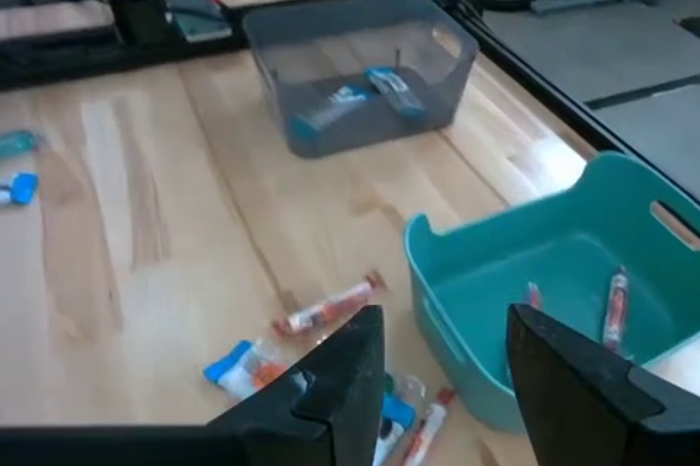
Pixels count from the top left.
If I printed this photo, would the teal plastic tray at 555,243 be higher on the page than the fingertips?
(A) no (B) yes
B

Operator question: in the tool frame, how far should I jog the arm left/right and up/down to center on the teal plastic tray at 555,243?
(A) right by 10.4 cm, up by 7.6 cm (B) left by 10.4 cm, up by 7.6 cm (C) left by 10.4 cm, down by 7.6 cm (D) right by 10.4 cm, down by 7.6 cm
D

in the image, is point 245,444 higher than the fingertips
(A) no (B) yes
A

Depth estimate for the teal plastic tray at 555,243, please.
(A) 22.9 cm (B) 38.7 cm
B

